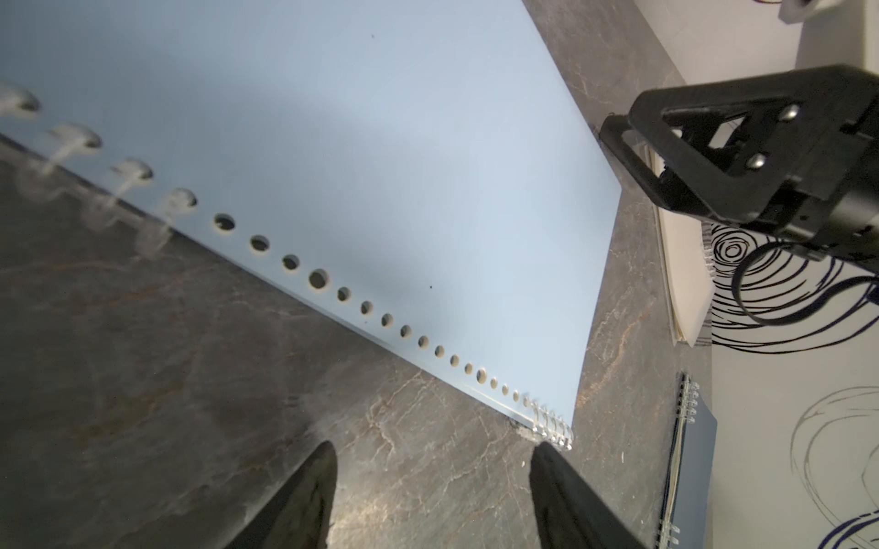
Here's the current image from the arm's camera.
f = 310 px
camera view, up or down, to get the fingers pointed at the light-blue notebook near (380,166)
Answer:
Up.
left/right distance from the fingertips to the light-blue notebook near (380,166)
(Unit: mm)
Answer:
21 mm left.
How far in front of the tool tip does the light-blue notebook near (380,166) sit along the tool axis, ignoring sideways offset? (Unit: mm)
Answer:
Approx. 57 mm.
